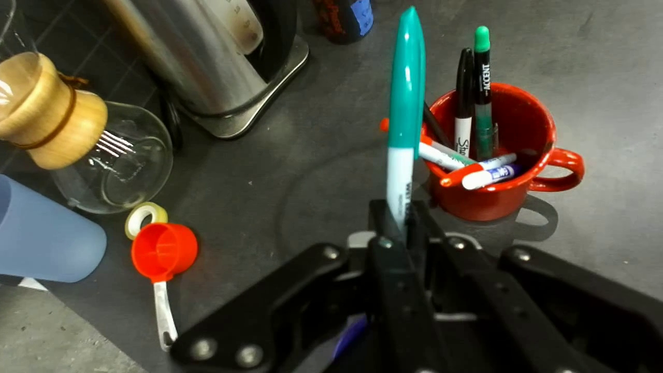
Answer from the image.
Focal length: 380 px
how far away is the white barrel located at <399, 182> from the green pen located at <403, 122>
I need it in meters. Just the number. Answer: 0.024
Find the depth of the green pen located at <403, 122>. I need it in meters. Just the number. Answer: 0.151
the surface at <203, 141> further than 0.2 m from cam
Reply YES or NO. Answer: YES
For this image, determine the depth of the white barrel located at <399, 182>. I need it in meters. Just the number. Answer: 0.156
